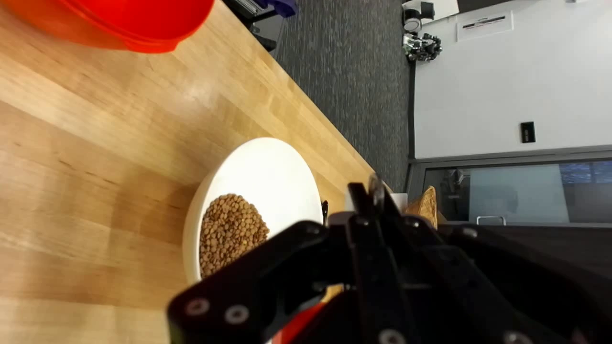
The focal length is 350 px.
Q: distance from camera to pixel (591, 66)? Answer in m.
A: Approximately 3.621 m.
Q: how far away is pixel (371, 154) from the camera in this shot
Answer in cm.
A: About 344.5 cm from the camera.
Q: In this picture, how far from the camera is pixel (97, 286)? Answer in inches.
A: About 9.6 in.
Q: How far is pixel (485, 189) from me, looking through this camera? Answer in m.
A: It's about 4.057 m away.
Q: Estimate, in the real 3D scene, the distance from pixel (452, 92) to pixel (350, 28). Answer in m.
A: About 1.953 m apart.
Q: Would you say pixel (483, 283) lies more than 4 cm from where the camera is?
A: Yes.
